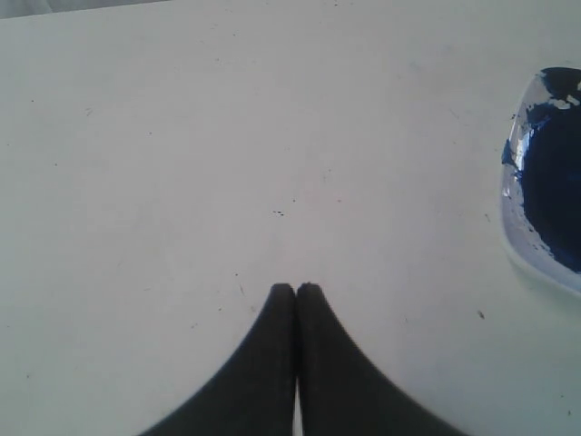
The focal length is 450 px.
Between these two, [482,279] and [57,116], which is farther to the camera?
[57,116]

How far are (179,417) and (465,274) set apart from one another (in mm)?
248

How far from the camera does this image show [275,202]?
0.339 m

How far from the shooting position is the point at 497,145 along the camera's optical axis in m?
0.362

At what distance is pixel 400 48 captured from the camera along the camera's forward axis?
19.55 inches

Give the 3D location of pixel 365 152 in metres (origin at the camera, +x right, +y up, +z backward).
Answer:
(0.063, 0.039, -0.372)

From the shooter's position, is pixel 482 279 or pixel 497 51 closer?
pixel 482 279

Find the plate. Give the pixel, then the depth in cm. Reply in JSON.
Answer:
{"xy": [513, 195], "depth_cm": 30.3}

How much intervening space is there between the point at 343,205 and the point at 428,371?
13.1 centimetres

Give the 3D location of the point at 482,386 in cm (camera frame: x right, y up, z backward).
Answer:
(9.7, -9.5, -22.9)

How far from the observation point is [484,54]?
0.470 metres

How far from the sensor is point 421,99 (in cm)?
42.0

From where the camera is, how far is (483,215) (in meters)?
0.310

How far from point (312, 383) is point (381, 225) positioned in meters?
0.246

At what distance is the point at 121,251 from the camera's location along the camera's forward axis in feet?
1.049

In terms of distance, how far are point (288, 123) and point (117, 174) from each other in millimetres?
156

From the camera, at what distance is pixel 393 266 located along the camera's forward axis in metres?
0.286

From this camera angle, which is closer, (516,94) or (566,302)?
(566,302)
